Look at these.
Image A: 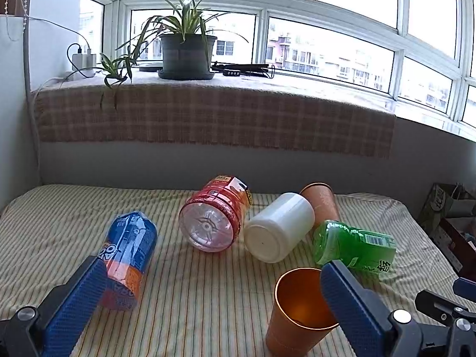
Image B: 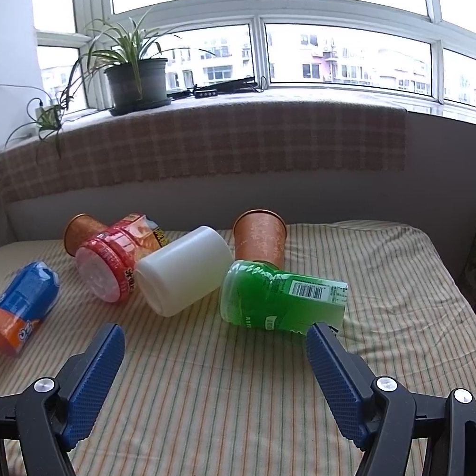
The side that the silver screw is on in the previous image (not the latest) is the left.
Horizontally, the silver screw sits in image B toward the right.
